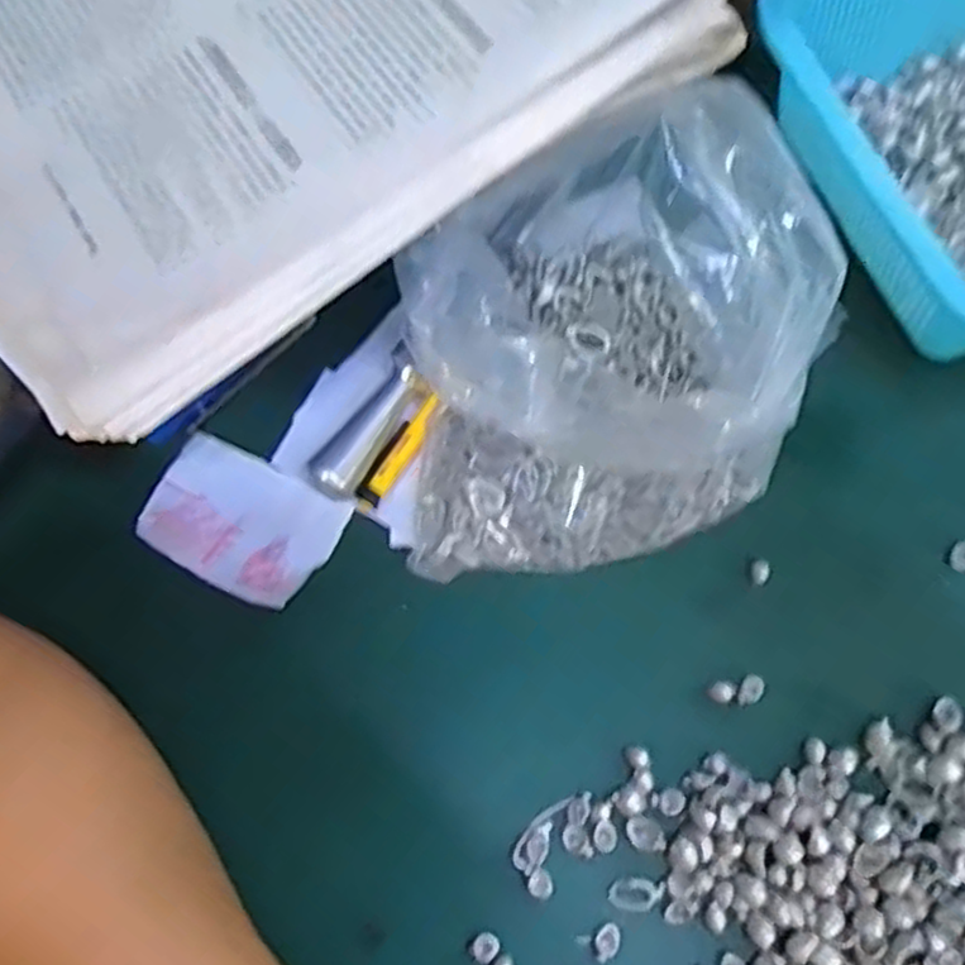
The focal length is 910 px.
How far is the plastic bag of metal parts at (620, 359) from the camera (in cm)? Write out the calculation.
Opposite edges: (624, 106), (624, 560)
Physical size ≈ 17.3 cm
Apparent size = 560 - 106 = 454 px
Depth = focal length * physical size / apparent size = 910 * 17.3 / 454 = 34.7 cm
